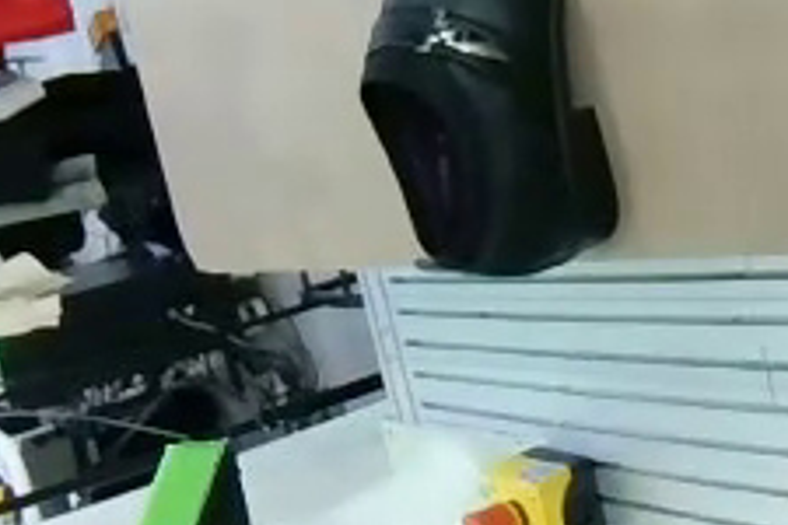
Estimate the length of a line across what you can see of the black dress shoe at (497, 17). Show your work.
Actual size ~ 10.3 cm
Opposite edges: (372, 45), (567, 2)
Size in the image = sqrt((567 - 372)**2 + (45 - 2)**2) = 200 px
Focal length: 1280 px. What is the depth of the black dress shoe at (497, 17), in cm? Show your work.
Distance = focal length * actual size / size in the image = 1280 * 10.3 / 200 = 65.9 cm
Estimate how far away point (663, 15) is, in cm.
60.7
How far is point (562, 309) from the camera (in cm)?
95.8
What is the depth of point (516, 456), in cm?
105.4
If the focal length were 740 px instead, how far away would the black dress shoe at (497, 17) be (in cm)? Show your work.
Distance = focal length * actual size / size in the image = 740 * 10.3 / 200 = 38.1 cm
